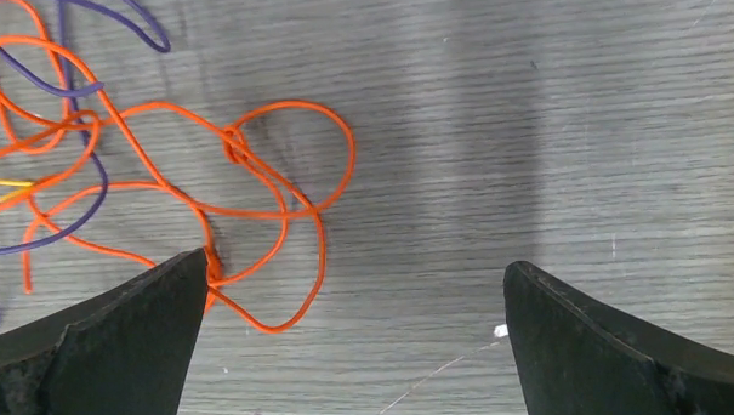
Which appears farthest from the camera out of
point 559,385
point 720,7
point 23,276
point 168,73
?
point 23,276

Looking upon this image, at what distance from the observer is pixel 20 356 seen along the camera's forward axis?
0.076 metres

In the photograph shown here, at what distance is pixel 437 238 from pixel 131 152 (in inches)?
4.21

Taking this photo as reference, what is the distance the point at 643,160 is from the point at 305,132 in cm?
10.3

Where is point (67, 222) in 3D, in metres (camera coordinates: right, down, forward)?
(-0.109, 0.005, 0.188)

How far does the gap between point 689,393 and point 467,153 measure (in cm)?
10.4

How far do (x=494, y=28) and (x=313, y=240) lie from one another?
87 millimetres

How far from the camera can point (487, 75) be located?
0.508ft

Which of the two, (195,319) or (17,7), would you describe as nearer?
(195,319)

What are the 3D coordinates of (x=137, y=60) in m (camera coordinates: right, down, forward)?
(-0.074, -0.048, 0.168)

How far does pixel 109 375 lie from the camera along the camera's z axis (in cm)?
9.3

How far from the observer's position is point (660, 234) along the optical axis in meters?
0.160

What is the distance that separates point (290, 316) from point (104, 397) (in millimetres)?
95

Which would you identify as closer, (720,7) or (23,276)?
(720,7)

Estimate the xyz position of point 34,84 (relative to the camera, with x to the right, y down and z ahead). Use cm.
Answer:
(-11.3, -4.2, 17.5)

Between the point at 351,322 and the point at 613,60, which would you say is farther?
the point at 351,322

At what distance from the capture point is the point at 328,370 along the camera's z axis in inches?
7.45

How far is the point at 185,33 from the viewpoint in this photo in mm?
164

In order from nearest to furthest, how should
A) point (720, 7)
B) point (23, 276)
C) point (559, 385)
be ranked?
point (559, 385) < point (720, 7) < point (23, 276)

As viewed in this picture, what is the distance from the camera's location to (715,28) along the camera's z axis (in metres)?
0.143

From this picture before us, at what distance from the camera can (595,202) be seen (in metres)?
0.160

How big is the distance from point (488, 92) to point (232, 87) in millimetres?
80

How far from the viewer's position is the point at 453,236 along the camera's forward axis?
16.9 centimetres
